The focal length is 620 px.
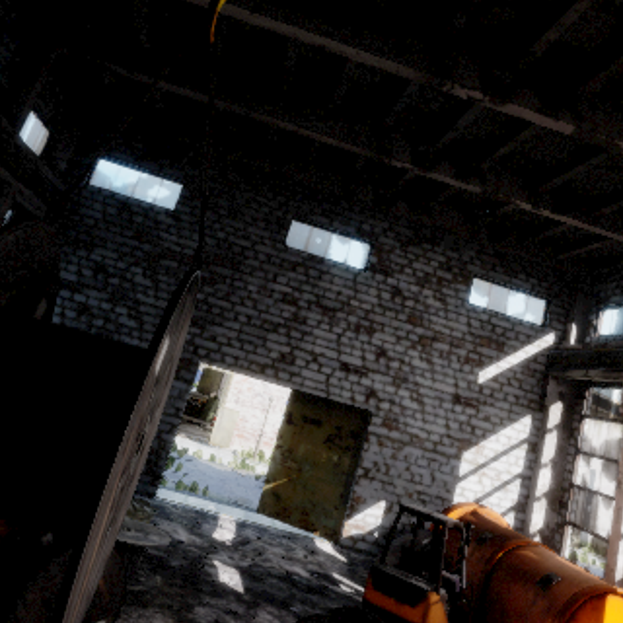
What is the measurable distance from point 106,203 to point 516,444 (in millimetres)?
14991

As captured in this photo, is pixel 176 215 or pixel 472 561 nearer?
pixel 472 561

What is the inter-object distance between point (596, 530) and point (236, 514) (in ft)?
87.9

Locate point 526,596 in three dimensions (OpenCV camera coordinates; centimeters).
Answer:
(412, 526, 1271)

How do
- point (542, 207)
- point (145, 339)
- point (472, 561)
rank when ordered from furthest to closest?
point (145, 339) → point (542, 207) → point (472, 561)

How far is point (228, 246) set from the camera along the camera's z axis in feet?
64.8

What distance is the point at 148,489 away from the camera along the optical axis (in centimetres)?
1897

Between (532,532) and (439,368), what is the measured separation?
5484 mm

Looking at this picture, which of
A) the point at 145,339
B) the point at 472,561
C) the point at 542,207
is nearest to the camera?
the point at 472,561

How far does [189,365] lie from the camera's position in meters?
19.4

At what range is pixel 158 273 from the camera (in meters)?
19.4

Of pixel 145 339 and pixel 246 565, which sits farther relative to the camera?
pixel 145 339

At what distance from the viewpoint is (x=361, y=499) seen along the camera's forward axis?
19.8m

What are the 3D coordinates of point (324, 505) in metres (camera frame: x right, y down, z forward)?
(0.46, 5.69, 20.25)

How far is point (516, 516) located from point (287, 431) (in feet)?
25.0

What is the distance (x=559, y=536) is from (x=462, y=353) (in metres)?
5.96

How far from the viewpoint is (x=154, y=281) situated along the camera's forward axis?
19371mm

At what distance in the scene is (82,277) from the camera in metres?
19.1

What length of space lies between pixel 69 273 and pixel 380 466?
36.1 ft

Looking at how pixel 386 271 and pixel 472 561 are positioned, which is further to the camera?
pixel 386 271

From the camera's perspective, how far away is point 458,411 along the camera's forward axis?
2038 centimetres

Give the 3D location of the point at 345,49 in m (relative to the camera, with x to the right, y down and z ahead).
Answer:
(0.65, -4.97, 11.13)

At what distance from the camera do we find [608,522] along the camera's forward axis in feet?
129
